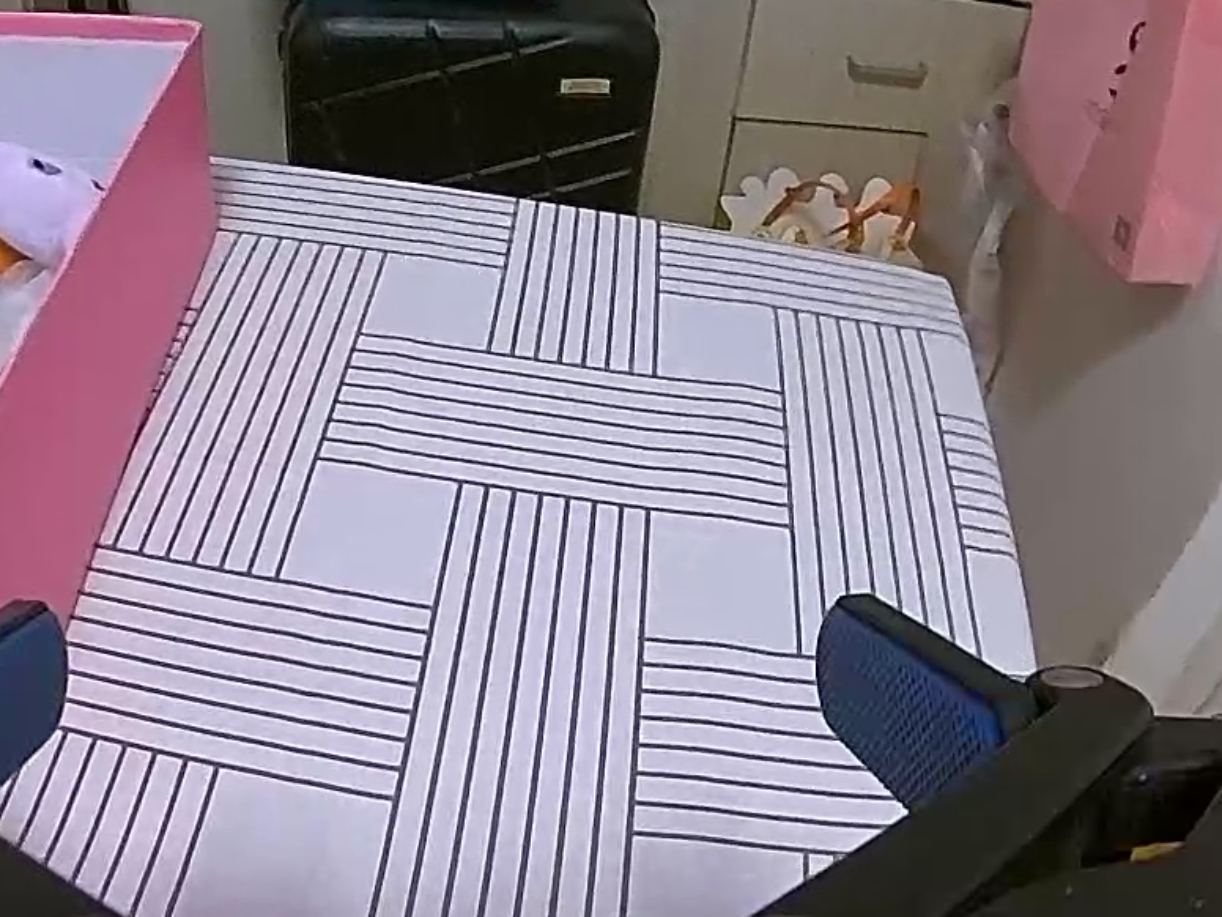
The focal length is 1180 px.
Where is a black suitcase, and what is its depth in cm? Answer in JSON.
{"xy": [473, 90], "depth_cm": 104.1}
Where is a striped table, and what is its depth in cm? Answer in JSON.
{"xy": [583, 452], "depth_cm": 44.0}
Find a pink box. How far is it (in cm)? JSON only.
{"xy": [16, 452], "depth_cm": 31.3}
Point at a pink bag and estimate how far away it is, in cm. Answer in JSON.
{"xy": [1134, 106], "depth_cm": 84.5}
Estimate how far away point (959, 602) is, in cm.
38.7
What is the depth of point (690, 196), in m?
1.378
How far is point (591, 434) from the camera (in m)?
0.448
